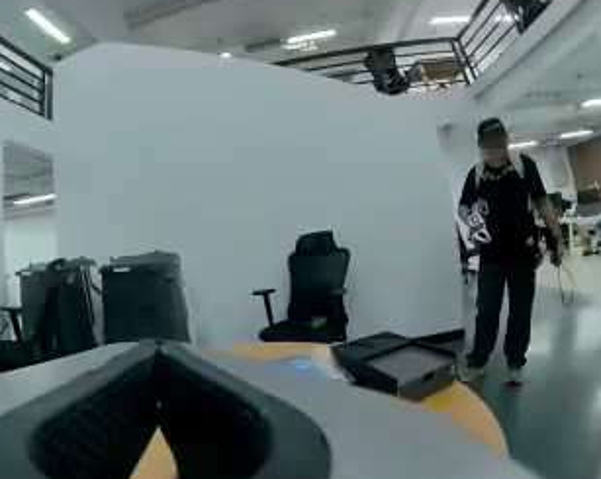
distance camera the spot at pixel (263,10)
No need to be exact. Spell it out.
Sixteen feet.
Is the gap between the camera and the spot at pixel (245,65) smaller than 3.5 feet? Write 1 for yes and 0 for no.
0
So how much further back is the spot at pixel (327,280) than the spot at pixel (149,319), then? No need to be exact. Spell it out.
Two feet.
Please estimate how far the spot at pixel (261,212) lies from the spot at pixel (245,65). No need to be exact. Spell it out.
Five feet.
At what distance from the camera does the spot at pixel (286,149) appear? No need to be exact. Spell it out.
Eight feet.
Report the depth value at the spot at pixel (402,43). No need to be exact. Spell it out.
Thirteen feet.
